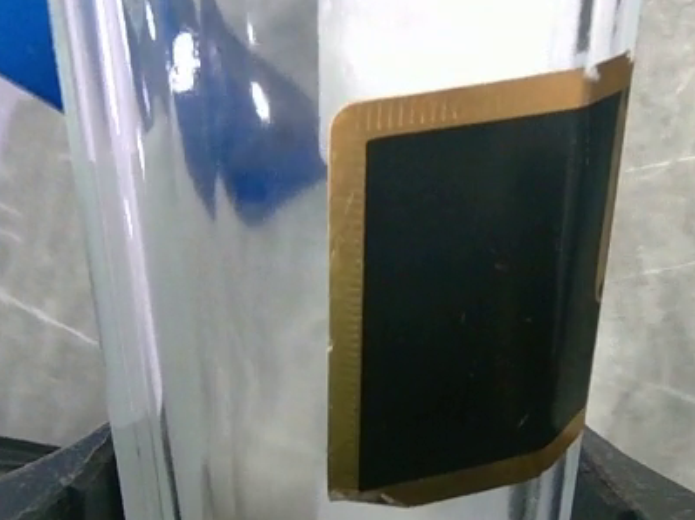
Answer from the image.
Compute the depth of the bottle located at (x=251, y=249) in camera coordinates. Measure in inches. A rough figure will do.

3 in

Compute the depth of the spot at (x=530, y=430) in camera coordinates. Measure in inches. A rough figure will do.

4 in

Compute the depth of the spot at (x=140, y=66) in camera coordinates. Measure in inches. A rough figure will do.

3 in

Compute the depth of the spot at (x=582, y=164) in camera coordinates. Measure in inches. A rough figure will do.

3 in

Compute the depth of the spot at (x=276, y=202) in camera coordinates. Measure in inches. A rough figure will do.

3 in

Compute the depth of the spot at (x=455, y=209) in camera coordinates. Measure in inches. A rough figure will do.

3 in

